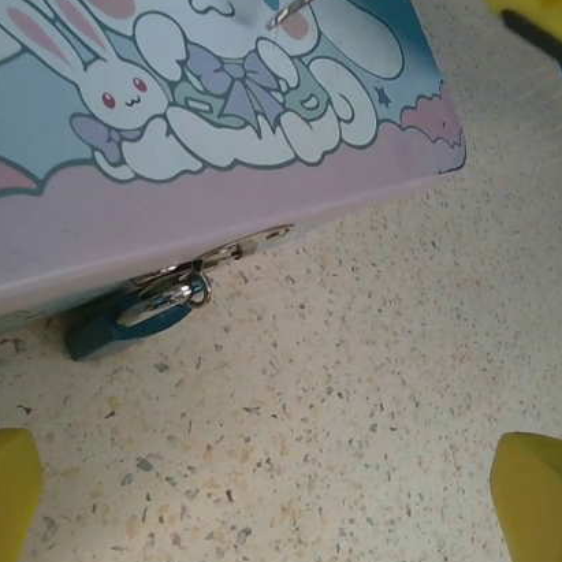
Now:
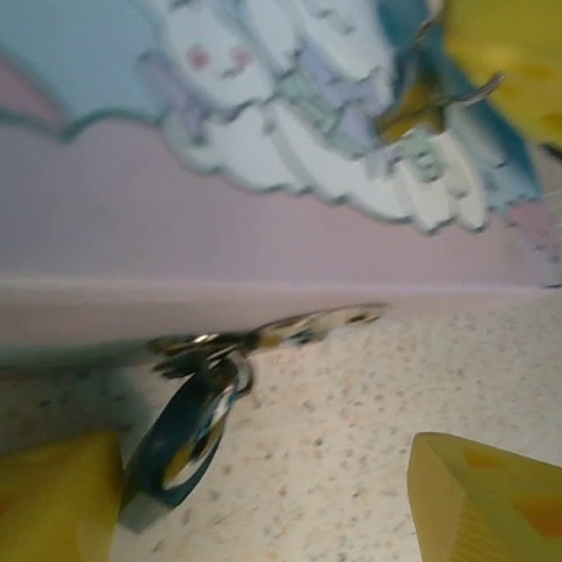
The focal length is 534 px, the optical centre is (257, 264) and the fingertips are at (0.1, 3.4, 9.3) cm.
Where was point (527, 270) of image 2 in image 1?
[422, 163]
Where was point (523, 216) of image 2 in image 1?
[418, 116]
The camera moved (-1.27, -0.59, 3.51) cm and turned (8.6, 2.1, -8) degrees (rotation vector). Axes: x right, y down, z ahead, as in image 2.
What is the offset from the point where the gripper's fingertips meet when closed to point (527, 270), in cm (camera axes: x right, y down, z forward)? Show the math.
In image 1: (422, 163)
Lens distortion: small
Without the rotation = (422, 163) rotated by (-8.6, -2.1, 8) degrees = (405, 267)
Shift in x = 405 − 527 = -122 px
Pixels from centre = 405 − 257 = 148 px
Depth = (focal length × move right − pixels from centre × move ahead) / shift = (534 × (-1.27) − 148 × 3.51) / (-122) = (-678.18 − 519.48) / (-122) = -1197.66 / (-122) = 9.8 cm
Right of the camera = (x − centre x) × depth / focal length = (527 − 257) × 9.8 / 534 = 5.0 cm
Down from the camera = (y − centre y) × depth / focal length = (270 − 264) × 9.8 / 534 = 0.1 cm
Offset = (right, down, depth) − fingertips = (5.0, 0.1, 9.8) − (0.1, 3.4, 9.3) = (4.9, -3.3, 0.5) cm
If I closed now, would that point be between the fingertips? no
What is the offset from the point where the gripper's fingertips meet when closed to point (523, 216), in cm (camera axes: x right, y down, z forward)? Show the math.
In image 1: (418, 116)
Lens distortion: small
Without the rotation = (418, 116) rotated by (-8.6, -2.1, 8) degrees = (406, 222)
Shift in x = 406 − 523 = -117 px
Pixels from centre = 406 − 257 = 149 px
Depth = (focal length × move right − pixels from centre × move ahead) / shift = (534 × (-1.27) − 149 × 3.51) / (-117) = (-678.18 − 522.99) / (-117) = -1201.17 / (-117) = 10.3 cm
Right of the camera = (x − centre x) × depth / focal length = (523 − 257) × 10.3 / 534 = 5.1 cm
Down from the camera = (y − centre y) × depth / focal length = (216 − 264) × 10.3 / 534 = -0.9 cm
Offset = (right, down, depth) − fingertips = (5.1, -0.9, 10.3) − (0.1, 3.4, 9.3) = (5.0, -4.3, 1.0) cm
If I closed now, would that point be between the fingertips? no
